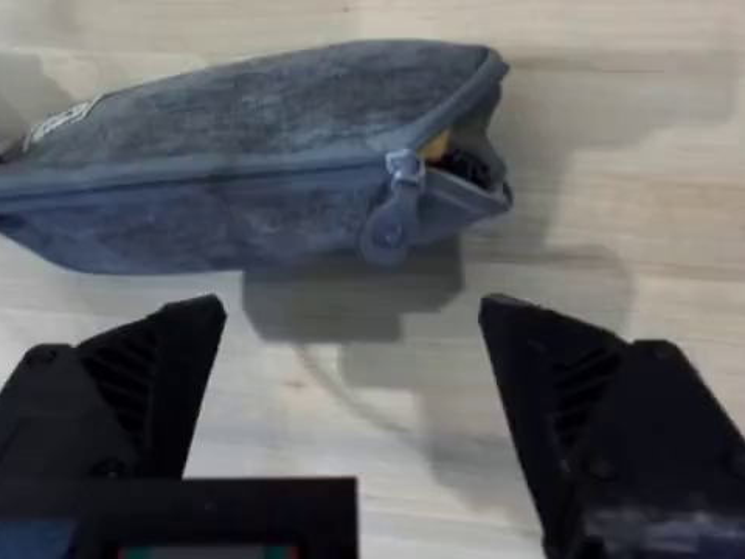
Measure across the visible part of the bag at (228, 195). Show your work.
Real size ≈ 8.1 cm
Edge pixels: (223, 66), (232, 267)
Size in the image = sqrt((232 - 223)^2 + (267 - 66)^2) = 201 px
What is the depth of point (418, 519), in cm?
31.5
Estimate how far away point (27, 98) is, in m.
0.290
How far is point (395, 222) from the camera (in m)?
0.207
